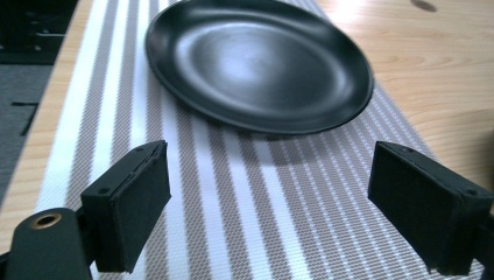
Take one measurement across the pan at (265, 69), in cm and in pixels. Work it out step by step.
Physical span ≈ 19.8 cm
Edge pixels: (150, 67), (369, 67)
Span in pixels = 369 - 150 = 219 px
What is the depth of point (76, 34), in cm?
24.3
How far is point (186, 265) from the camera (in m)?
0.139
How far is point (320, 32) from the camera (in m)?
0.286
